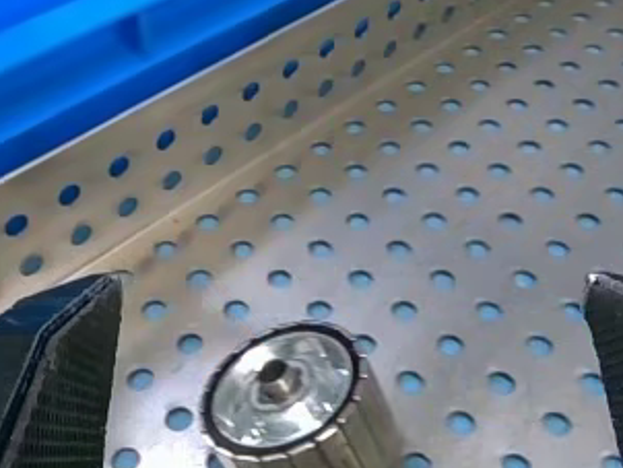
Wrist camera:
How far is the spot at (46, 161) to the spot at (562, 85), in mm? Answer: 171 mm.
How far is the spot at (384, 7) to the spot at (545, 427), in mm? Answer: 137 mm.
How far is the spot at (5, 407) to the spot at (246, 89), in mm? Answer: 174 mm.
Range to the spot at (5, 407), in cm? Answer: 6.7 cm.
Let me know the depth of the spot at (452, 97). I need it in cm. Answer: 26.9 cm.
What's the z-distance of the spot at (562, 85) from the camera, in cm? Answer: 27.3 cm.
